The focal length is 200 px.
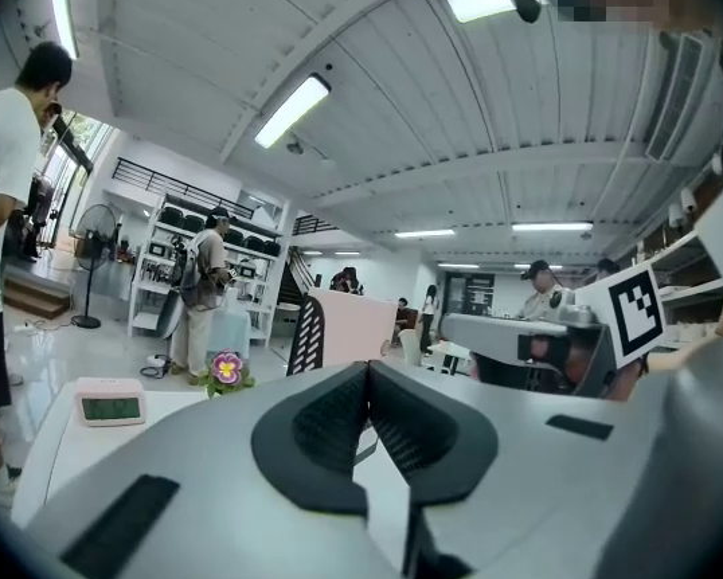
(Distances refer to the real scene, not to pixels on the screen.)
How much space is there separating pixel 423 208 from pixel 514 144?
6.578 feet

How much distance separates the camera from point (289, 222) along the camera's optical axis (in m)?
3.539

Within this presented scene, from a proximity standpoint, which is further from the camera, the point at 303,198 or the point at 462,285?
the point at 462,285

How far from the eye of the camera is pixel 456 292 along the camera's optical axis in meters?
5.218

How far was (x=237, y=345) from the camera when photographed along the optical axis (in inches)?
81.85

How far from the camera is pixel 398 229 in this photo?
4.677 m

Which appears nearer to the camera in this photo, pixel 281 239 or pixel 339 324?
pixel 339 324

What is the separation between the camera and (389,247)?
4.871m

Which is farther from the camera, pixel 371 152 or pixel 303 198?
pixel 303 198

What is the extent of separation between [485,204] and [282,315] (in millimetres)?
4149

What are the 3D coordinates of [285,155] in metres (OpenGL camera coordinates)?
(-1.133, 1.943, -2.485)

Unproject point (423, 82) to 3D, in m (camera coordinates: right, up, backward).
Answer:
(0.521, 1.713, -1.137)

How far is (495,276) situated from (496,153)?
12.860 feet

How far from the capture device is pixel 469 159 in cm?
188.2

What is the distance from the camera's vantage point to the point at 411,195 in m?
3.076

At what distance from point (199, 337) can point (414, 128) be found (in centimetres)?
290.4

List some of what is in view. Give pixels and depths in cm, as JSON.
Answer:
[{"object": "folder", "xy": [358, 328], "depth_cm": 39.9}]

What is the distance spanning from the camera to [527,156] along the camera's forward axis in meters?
1.459
